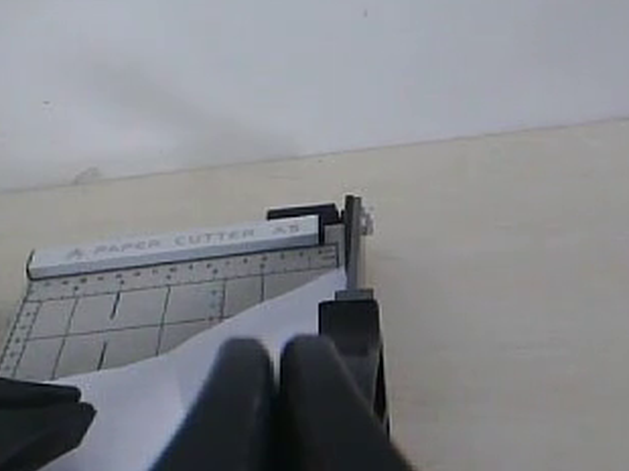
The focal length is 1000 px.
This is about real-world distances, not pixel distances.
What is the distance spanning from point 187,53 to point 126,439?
0.938 feet

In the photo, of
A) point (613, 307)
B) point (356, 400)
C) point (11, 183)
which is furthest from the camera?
point (11, 183)

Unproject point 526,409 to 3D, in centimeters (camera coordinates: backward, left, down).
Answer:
(-48.2, -9.8, 7.9)

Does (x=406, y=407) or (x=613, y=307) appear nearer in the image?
(x=406, y=407)

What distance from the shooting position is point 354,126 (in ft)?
2.224

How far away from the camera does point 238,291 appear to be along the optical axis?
1.720 feet

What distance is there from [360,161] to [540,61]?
134 mm

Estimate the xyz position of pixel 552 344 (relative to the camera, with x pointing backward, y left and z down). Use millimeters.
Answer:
(-512, -118, 53)

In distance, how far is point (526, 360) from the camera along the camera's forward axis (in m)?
0.506

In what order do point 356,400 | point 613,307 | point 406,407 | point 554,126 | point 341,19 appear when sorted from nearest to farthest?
1. point 356,400
2. point 406,407
3. point 613,307
4. point 341,19
5. point 554,126

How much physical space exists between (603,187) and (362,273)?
17.1 centimetres

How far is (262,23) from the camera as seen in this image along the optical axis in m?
0.632

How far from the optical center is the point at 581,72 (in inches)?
25.42

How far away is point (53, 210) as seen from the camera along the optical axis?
68.7 centimetres

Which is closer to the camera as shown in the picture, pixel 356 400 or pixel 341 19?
pixel 356 400

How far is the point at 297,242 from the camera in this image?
1.779ft

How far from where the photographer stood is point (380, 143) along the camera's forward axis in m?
0.685

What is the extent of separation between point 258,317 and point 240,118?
0.717 feet

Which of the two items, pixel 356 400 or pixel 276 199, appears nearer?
pixel 356 400

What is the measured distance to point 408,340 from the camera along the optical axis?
53.0 cm

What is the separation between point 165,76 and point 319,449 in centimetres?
58.9

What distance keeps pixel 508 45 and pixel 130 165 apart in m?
0.272

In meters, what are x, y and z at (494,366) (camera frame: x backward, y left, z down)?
(-0.507, -0.088, 0.063)
